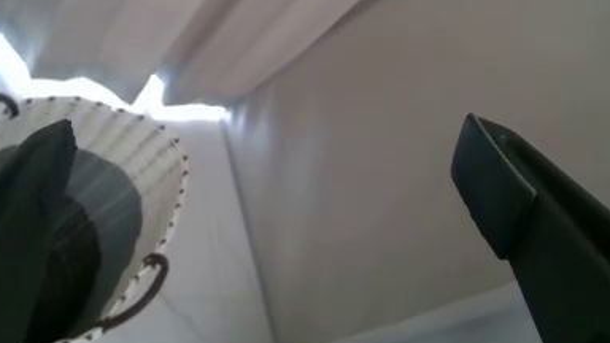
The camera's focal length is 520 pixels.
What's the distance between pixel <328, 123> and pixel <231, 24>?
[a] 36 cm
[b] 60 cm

a

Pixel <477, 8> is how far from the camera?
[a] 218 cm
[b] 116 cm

b

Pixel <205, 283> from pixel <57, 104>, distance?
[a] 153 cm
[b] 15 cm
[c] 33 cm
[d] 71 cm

d

